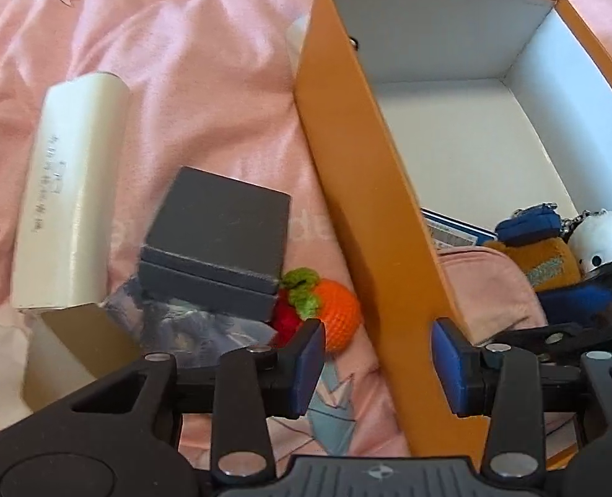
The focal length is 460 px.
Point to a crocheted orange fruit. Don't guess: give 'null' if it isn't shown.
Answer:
(338, 308)
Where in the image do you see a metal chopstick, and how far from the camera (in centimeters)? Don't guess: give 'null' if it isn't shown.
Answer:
null
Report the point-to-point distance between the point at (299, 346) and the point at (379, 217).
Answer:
Approximately 12.8 cm
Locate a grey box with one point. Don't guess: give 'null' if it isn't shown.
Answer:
(220, 234)
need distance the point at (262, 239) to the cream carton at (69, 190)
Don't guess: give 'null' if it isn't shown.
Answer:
Approximately 12.5 cm
